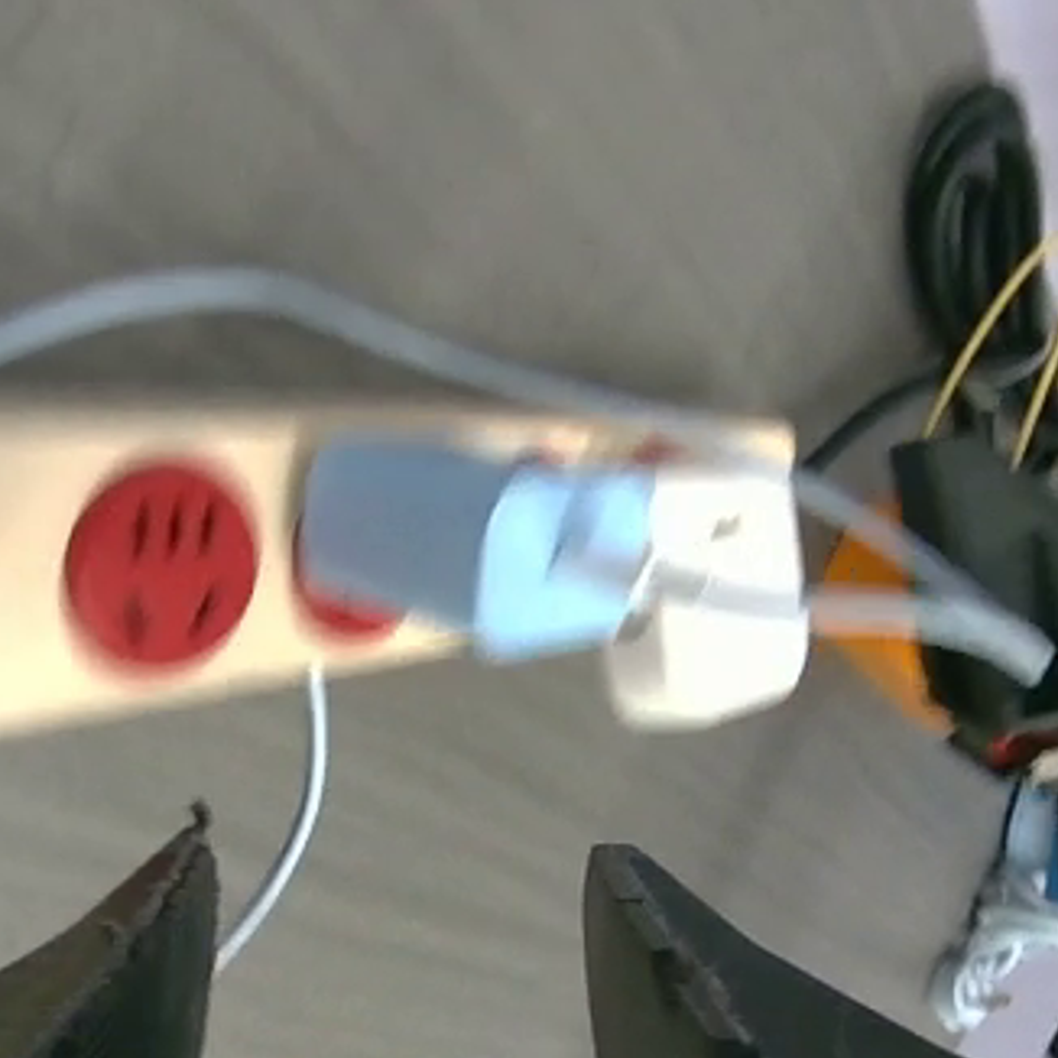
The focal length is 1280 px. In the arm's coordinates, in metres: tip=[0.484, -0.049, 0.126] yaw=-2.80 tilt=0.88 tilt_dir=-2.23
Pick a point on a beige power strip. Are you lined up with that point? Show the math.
Beige power strip: pixel (14, 566)
Where the gripper would land if lowered straight down: (59, 671)
Gap right in the image ≈ -0.004 m
Gap up in the image ≈ 0.018 m
Image right, in the arm's axes = (cos(yaw), sin(yaw)) = (cos(-2.80), sin(-2.80)) = (-0.942, -0.335)
Image up, in the arm's axes = (-sin(yaw), cos(yaw)) = (0.335, -0.942)
Move = gap right · image right + gap up · image up = -0.004 · (-0.942, -0.335) + 0.018 · (0.335, -0.942) = (0.010, -0.016) m
Target = tip + move = (0.484, -0.049) + (0.010, -0.016) = (0.494, -0.065) m
Length of the move = √(0.010² + (-0.016)²) = 0.019 m
Lined up (within 0.02 m)? 0.019 < 0.02, so yes
